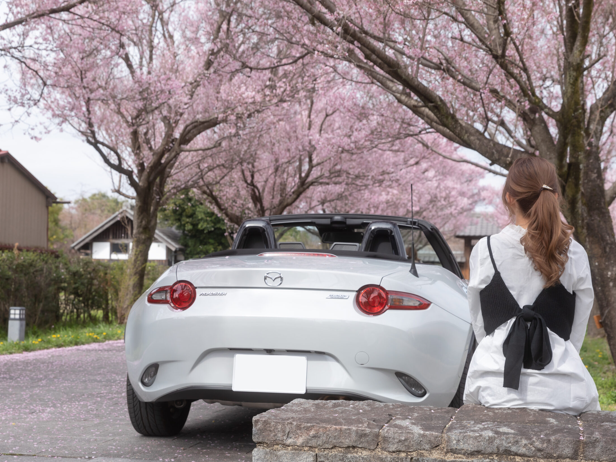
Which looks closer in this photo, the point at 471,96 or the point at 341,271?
the point at 341,271

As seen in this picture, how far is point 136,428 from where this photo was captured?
4487mm

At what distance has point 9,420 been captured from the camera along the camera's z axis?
5189 millimetres

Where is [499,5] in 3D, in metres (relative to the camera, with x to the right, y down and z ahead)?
(1.77, -2.09, 6.15)

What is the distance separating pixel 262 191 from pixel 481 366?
23.2m

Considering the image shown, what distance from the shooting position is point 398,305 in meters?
3.61

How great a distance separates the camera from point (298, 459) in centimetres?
214

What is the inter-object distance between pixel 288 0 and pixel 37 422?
21.6 ft

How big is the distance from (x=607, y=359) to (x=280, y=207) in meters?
14.5

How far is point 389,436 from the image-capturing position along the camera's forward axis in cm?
209

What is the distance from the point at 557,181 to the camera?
2421mm

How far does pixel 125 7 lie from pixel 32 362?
765 cm

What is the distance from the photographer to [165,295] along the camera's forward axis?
3899 mm

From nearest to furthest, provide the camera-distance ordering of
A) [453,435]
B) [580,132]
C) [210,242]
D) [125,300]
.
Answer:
[453,435]
[580,132]
[125,300]
[210,242]

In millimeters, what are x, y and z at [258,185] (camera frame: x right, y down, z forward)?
(-1891, -1748, 25780)

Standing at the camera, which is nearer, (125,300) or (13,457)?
(13,457)

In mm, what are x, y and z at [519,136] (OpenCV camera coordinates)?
(3731, -1670, 11712)

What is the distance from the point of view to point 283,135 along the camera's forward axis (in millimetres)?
23331

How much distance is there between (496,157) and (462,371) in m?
4.34

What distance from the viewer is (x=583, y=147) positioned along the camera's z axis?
6908mm

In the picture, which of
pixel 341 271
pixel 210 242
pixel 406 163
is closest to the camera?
pixel 341 271

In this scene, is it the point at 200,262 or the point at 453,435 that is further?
the point at 200,262

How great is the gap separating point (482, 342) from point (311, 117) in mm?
22268
